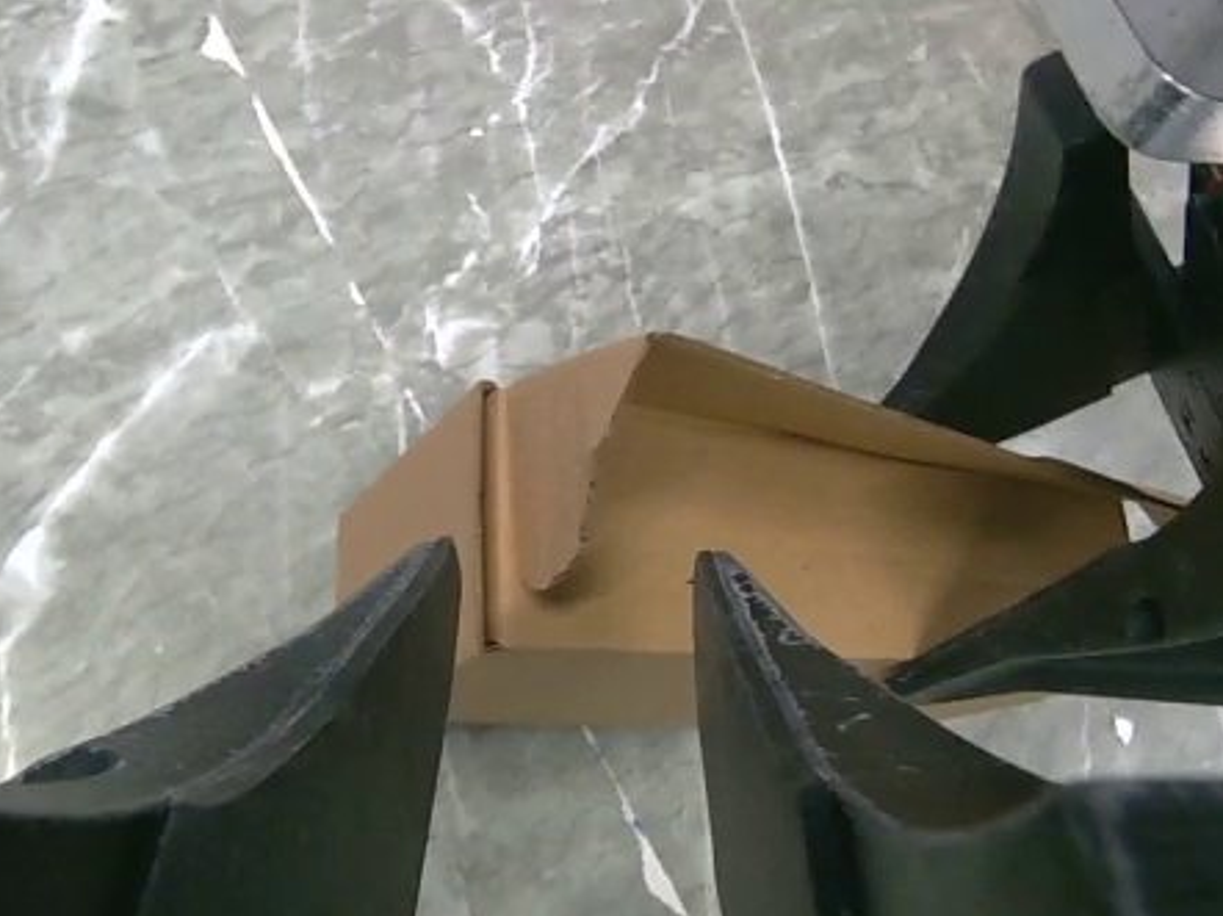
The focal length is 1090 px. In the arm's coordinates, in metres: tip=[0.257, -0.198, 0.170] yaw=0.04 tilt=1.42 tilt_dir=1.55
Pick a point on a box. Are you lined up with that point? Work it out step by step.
Box: at (579, 480)
Going straight down, the gripper lands at: (497, 665)
Gap right in the image ~ 0.005 m
Gap up in the image ~ 0.023 m
Image right, in the arm's axes = (cos(yaw), sin(yaw)) = (cos(0.04), sin(0.04)) = (0.999, 0.040)
Image up, in the arm's axes = (-sin(yaw), cos(yaw)) = (-0.040, 0.999)
Move = gap right * image right + gap up * image up = 0.005 * (0.999, 0.040) + 0.023 * (-0.040, 0.999) = (0.004, 0.023) m
Goal = tip + move = (0.257, -0.198) + (0.004, 0.023) = (0.261, -0.175) m
Length of the move = sqrt(0.004**2 + 0.023**2) = 0.023 m
Lined up (within 0.02 m)? 0.023 >= 0.02, so no
